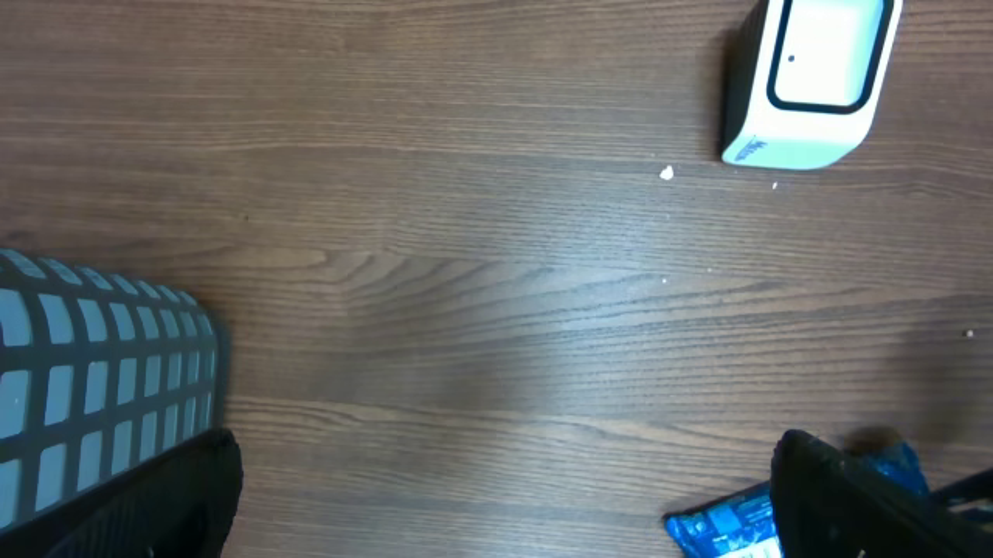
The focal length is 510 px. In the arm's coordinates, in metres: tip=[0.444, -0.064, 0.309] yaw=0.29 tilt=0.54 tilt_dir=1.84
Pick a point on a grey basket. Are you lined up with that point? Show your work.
Grey basket: pixel (112, 341)
Where the gripper would land: (492, 356)
Gap right in the image ≈ -0.195 m
Gap up in the image ≈ 0.015 m
Image right, in the arm's axes = (cos(yaw), sin(yaw)) = (cos(0.29), sin(0.29)) = (0.958, 0.286)
Image up, in the arm's axes = (-sin(yaw), cos(yaw)) = (-0.286, 0.958)
Move = gap right × image right + gap up × image up = -0.195 × (0.958, 0.286) + 0.015 × (-0.286, 0.958) = (-0.191, -0.041) m
Target = tip + move = (0.444, -0.064) + (-0.191, -0.041) = (0.253, -0.105) m
Distance to move = √((-0.191)² + (-0.041)²) = 0.195 m
Lined up (within 0.02 m)? 0.195 ≥ 0.02, so no
